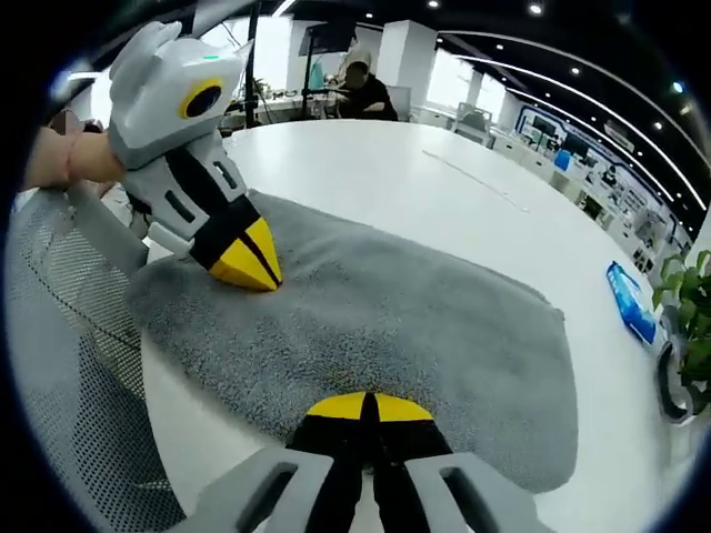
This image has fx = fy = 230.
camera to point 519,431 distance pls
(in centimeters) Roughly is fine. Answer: 10 centimeters
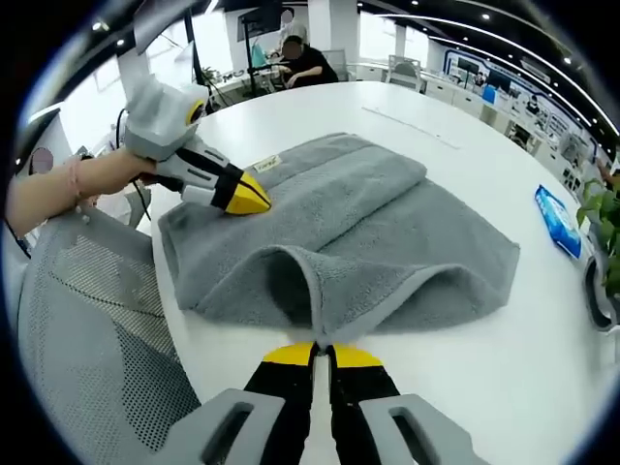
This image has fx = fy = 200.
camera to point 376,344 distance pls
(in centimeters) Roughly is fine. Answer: 14 centimeters
